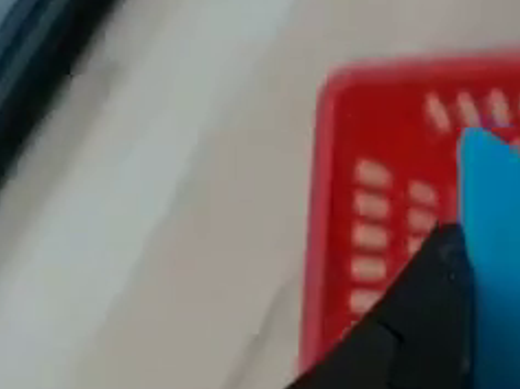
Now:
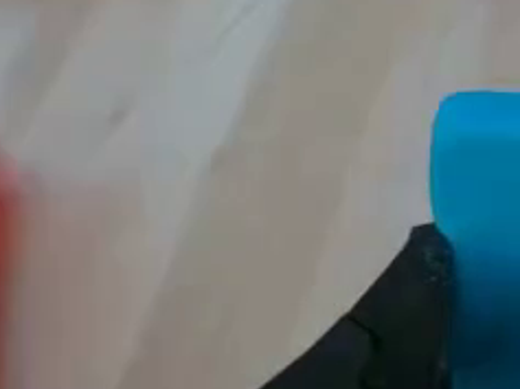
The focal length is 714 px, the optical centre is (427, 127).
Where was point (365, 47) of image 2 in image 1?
out of view
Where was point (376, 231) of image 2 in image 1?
out of view
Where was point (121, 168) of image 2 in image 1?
out of view
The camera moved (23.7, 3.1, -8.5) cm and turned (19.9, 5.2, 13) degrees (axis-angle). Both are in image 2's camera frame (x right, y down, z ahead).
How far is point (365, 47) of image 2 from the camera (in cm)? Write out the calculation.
Match in image 1: out of view, so can't triangulate
Estimated depth ≈ 23.5 cm
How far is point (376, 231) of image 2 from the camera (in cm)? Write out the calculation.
Match in image 1: out of view, so can't triangulate
Estimated depth ≈ 19.9 cm
